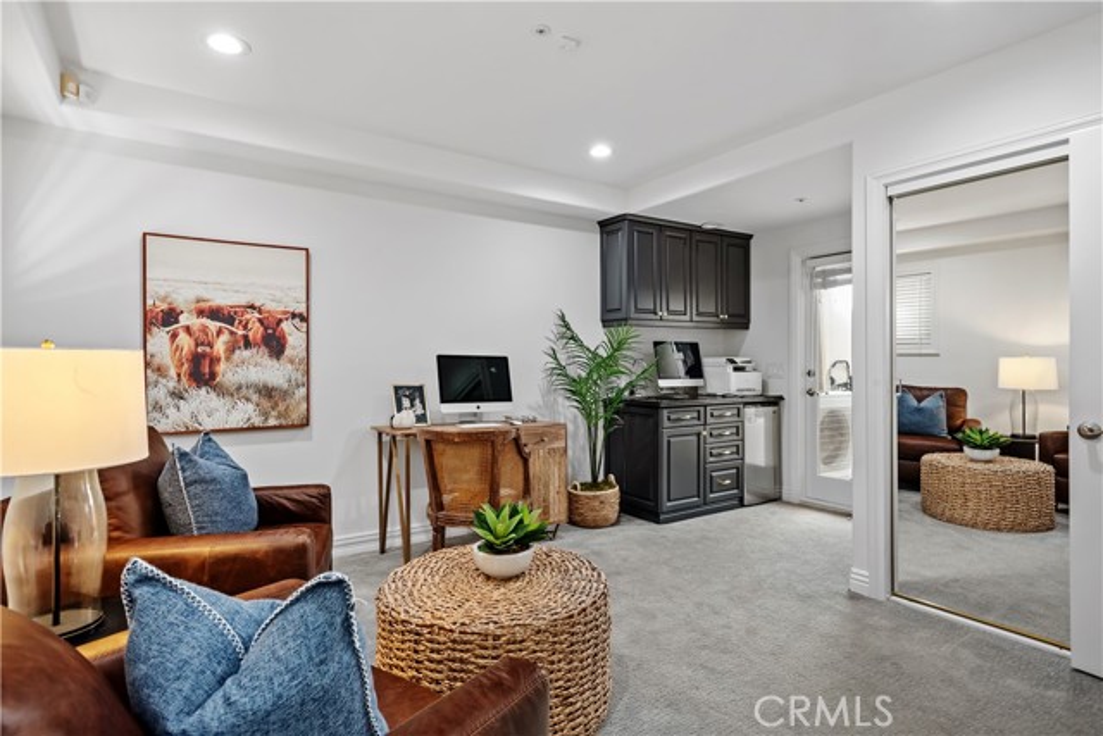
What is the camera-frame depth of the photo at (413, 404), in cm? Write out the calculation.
Edge pixels: (416, 384), (416, 424)
Physical size across the view ≈ 25.5 cm
Size in the image = 424 - 384 = 40 px
Focal length ≈ 580 px
Distance = focal length · physical size / size in the image = 580 · 25.5 / 40 = 369.8 cm
